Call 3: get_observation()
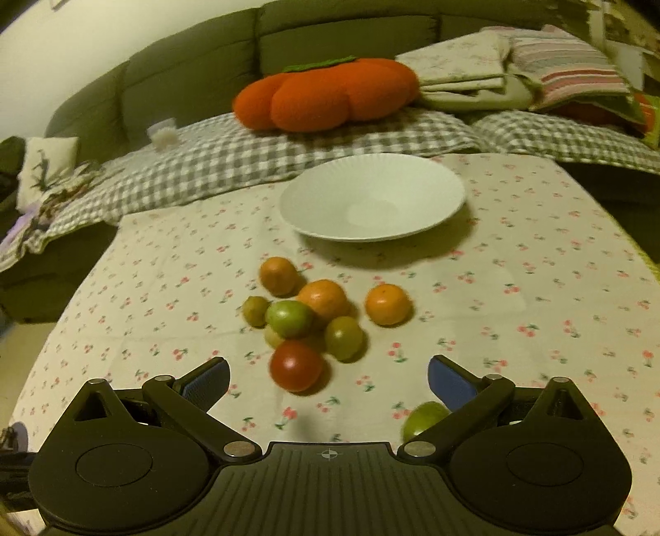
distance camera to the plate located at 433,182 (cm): 34.7
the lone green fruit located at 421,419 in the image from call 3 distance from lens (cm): 16.0
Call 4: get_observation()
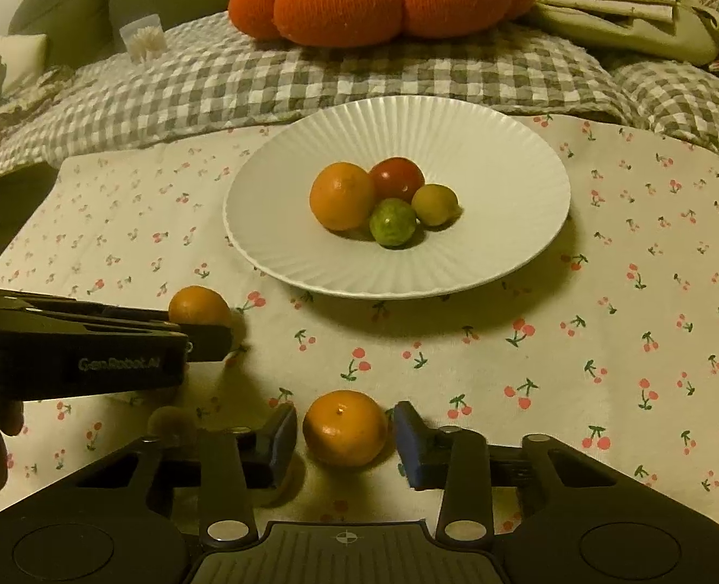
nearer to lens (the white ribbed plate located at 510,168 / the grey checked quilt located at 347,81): white ribbed plate
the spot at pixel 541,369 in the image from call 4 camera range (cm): 18.1
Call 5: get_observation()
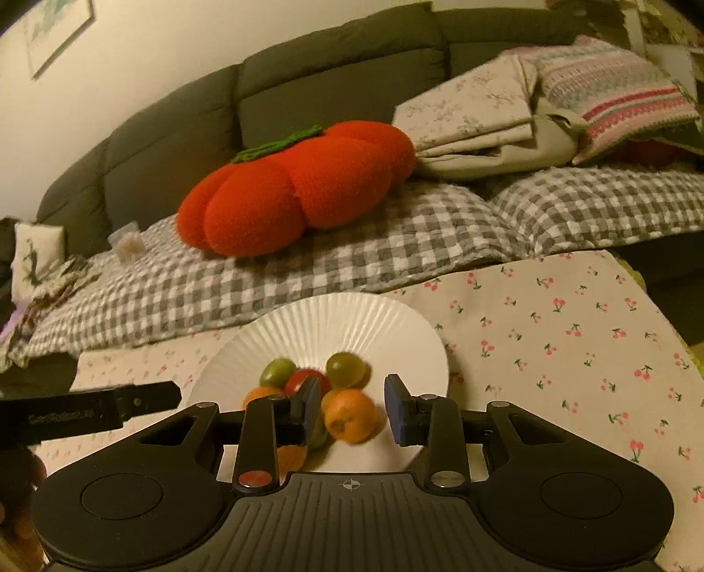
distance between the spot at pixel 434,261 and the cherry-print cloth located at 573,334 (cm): 16.2
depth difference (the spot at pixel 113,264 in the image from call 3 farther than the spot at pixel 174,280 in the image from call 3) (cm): 6.4
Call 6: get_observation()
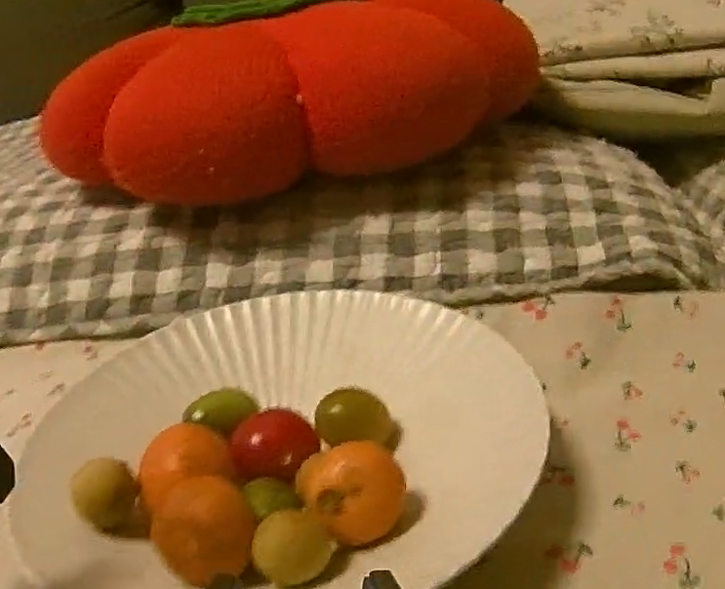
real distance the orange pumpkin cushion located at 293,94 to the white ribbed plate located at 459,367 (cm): 19.3
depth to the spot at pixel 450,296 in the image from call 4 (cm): 21.7
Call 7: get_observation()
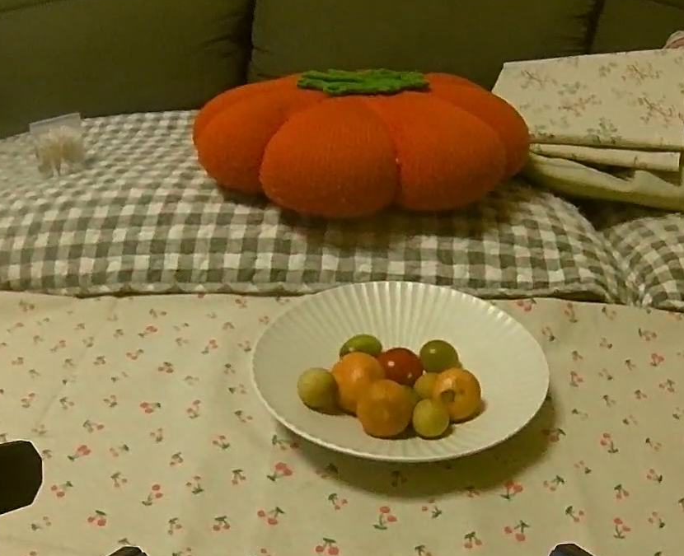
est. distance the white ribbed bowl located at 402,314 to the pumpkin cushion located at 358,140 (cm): 17.0
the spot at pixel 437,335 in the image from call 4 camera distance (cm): 20.2
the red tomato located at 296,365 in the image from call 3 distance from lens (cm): 20.0
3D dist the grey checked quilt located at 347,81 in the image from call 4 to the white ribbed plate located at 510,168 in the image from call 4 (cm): 19.5
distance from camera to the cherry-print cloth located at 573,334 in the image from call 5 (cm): 23.5
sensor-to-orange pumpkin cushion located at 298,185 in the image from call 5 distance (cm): 34.4
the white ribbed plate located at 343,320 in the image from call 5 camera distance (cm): 29.8
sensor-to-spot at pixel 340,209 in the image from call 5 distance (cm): 35.5
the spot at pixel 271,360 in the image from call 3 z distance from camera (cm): 21.0
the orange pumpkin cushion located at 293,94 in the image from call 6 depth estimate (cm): 40.6
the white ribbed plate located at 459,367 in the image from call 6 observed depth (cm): 30.7
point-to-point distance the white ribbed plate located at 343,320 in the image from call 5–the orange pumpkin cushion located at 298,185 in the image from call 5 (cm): 16.2
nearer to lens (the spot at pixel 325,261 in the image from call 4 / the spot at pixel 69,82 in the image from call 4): spot at pixel 325,261 in the image from call 4
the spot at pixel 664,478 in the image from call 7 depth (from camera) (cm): 37.1
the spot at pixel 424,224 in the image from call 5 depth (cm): 37.7
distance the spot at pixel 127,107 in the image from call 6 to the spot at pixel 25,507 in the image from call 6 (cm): 25.7
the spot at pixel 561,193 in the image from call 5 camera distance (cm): 34.4
